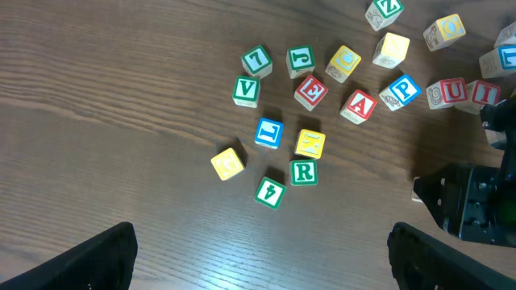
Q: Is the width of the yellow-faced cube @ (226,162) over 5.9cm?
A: No
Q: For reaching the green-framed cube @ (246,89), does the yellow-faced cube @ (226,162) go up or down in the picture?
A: Up
